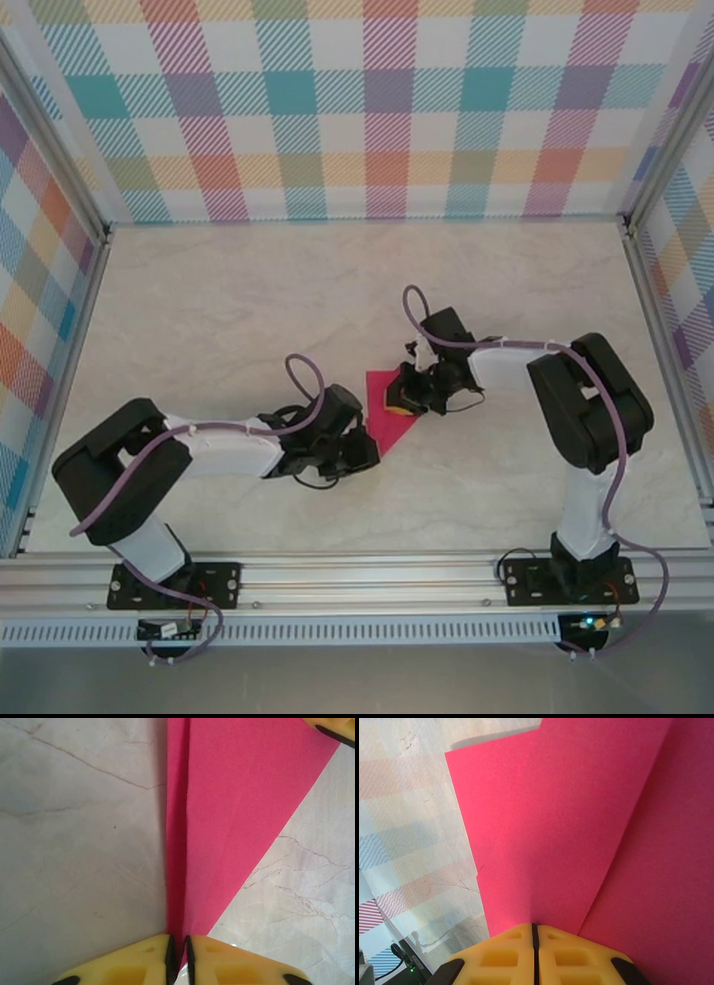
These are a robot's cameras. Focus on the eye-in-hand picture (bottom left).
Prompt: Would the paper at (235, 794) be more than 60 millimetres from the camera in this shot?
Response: yep

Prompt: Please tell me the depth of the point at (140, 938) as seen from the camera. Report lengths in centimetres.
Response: 8.6 centimetres.

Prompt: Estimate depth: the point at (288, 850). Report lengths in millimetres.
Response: Approximately 124 millimetres.

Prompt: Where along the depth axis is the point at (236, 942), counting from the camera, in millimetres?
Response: Estimated at 119 millimetres.

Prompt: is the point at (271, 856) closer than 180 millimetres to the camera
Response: yep

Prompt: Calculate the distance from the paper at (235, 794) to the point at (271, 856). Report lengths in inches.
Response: Approximately 1.6 inches.

